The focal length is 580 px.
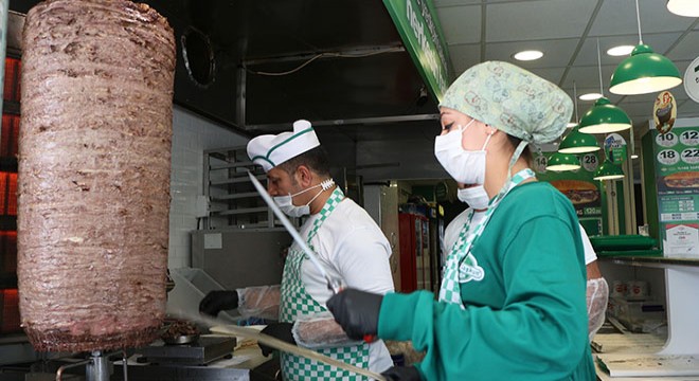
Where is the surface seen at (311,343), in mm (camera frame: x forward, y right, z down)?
(2096, -136, 553)

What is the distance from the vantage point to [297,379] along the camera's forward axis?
228 centimetres

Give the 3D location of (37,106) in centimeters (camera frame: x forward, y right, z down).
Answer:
(115, -62, -17)

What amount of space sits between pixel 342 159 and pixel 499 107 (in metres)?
5.21

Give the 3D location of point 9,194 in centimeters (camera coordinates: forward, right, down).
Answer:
(154, -90, 1)

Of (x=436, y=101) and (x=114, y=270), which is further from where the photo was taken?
(x=436, y=101)

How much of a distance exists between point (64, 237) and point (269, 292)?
5.65 feet

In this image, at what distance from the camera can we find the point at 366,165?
706 cm

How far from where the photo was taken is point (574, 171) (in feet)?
36.5

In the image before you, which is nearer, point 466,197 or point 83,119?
point 83,119

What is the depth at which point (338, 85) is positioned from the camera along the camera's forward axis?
4180mm

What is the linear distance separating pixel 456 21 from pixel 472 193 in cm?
363

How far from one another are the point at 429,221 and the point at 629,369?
1122 cm

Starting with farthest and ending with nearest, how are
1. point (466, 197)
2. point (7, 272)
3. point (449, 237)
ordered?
point (449, 237) > point (466, 197) > point (7, 272)

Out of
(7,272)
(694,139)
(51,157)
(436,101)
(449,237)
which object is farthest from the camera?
(694,139)

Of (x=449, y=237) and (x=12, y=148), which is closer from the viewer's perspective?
(x=12, y=148)

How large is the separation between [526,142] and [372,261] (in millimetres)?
901

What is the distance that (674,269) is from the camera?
3240 mm

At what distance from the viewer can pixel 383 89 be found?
14.1 ft

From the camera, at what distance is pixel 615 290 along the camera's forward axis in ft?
17.3

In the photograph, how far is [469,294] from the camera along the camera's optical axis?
136 cm

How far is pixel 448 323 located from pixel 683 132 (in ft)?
29.5

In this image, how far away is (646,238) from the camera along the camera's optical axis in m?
4.59
